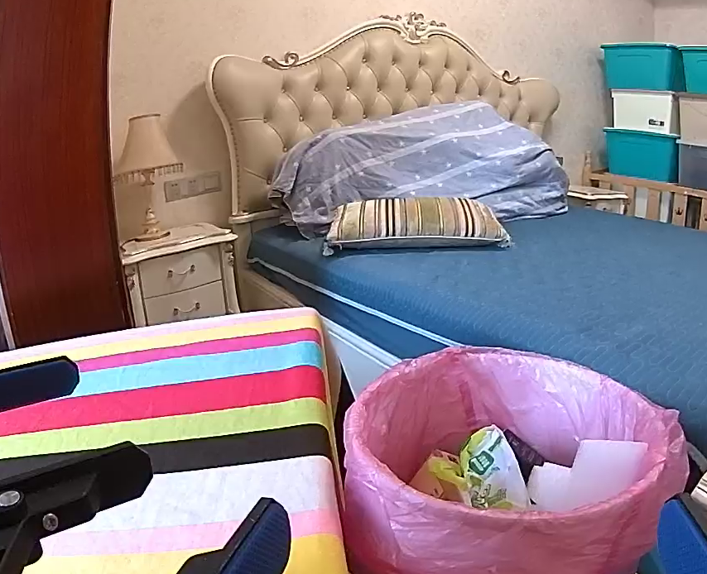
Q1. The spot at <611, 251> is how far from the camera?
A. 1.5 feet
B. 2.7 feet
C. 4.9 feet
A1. C.

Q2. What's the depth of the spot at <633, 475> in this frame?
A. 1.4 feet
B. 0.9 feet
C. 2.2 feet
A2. B.

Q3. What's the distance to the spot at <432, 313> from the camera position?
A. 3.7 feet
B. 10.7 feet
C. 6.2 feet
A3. A.

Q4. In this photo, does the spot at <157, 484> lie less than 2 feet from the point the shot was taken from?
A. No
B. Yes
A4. B.

